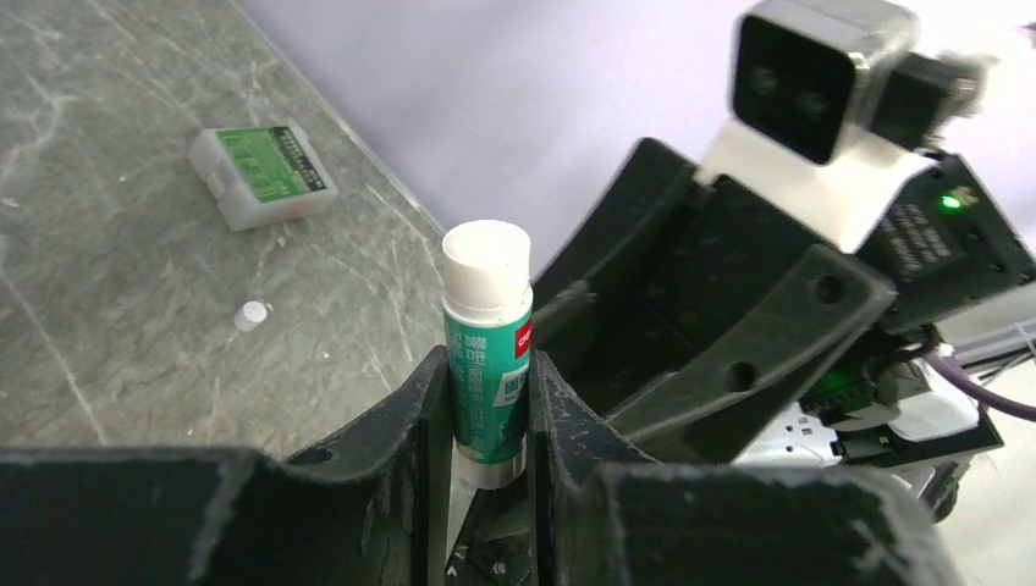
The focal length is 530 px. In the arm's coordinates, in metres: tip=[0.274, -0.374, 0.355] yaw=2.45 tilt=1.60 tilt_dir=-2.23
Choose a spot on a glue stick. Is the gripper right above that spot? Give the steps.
Glue stick: pixel (486, 296)
Going straight down, the gripper lands at: (137, 574)
Gap right in the image ≈ -0.032 m, after correcting for the viewing angle (in raw pixels, the point is right of the landing spot)
Gap up in the image ≈ -0.019 m, after correcting for the viewing angle (in raw pixels, the point is above the landing spot)
Image right, in the arm's axes = (cos(yaw), sin(yaw)) = (cos(2.45), sin(2.45)) = (-0.770, 0.638)
Image up, in the arm's axes = (-sin(yaw), cos(yaw)) = (-0.638, -0.770)
Move = gap right × image right + gap up × image up = -0.032 × (-0.770, 0.638) + (-0.019) × (-0.638, -0.770) = (0.037, -0.006) m
Goal = tip + move = (0.274, -0.374) + (0.037, -0.006) = (0.311, -0.380) m
Distance to move = √(0.037² + (-0.006)²) = 0.037 m
Lined up (within 0.02 m)? 0.037 ≥ 0.02, so no
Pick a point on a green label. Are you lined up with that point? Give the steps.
Green label: pixel (264, 149)
Going straight down, the gripper lands at: (137, 574)
Gap right in the image ≈ -0.062 m, after correcting for the viewing angle (in raw pixels, the point is right of the landing spot)
Gap up in the image ≈ 0.345 m
Image right, in the arm's axes = (cos(yaw), sin(yaw)) = (cos(2.45), sin(2.45)) = (-0.770, 0.638)
Image up, in the arm's axes = (-sin(yaw), cos(yaw)) = (-0.638, -0.770)
Move = gap right × image right + gap up × image up = -0.062 × (-0.770, 0.638) + 0.345 × (-0.638, -0.770) = (-0.172, -0.305) m
Goal = tip + move = (0.274, -0.374) + (-0.172, -0.305) = (0.102, -0.679) m
Distance to move = √((-0.172)² + (-0.305)²) = 0.350 m
Lined up (within 0.02 m)? 0.350 ≥ 0.02, so no
